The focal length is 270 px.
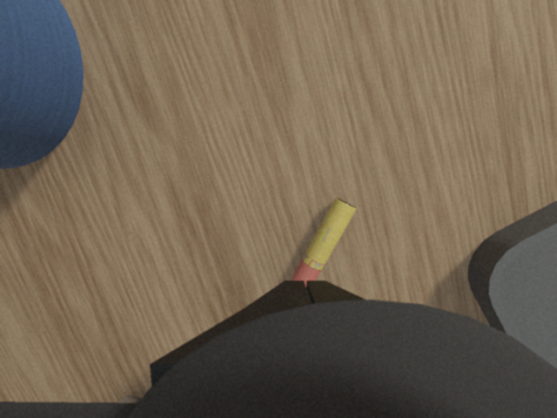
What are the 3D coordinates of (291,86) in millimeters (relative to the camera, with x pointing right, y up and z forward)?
(6, 54, 117)

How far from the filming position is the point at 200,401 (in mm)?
21

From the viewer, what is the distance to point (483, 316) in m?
0.133

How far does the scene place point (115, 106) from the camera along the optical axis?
12.2 centimetres

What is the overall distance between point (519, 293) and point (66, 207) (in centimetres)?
22.3

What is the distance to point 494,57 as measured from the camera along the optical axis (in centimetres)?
11.1

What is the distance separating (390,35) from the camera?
0.365 ft

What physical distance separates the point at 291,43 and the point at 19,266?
6.92 inches

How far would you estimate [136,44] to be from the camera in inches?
4.59

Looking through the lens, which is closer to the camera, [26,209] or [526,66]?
[526,66]

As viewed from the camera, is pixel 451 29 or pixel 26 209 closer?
pixel 451 29

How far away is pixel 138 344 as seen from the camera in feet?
0.477

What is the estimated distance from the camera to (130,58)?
11.8 centimetres

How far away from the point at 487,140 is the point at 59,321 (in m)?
0.232

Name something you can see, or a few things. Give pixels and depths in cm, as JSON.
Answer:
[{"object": "battery", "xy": [324, 240], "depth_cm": 11.9}]

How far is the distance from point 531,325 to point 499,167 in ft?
0.260

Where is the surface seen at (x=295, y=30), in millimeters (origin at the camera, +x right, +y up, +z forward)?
(7, 75, 113)
